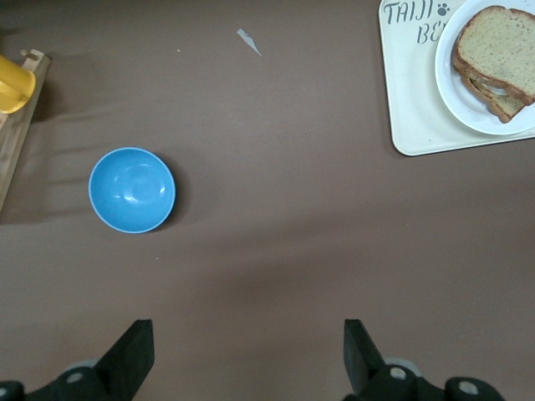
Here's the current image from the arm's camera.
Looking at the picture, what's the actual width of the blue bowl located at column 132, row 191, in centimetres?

About 13 cm.

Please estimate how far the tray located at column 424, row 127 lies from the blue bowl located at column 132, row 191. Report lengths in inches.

About 20 in.

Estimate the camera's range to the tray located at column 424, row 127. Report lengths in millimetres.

About 542 mm.

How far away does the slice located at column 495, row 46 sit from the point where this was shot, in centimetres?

About 48 cm.

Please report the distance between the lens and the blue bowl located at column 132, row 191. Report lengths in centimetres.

About 55 cm.

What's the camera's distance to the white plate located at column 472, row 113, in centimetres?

About 54 cm.

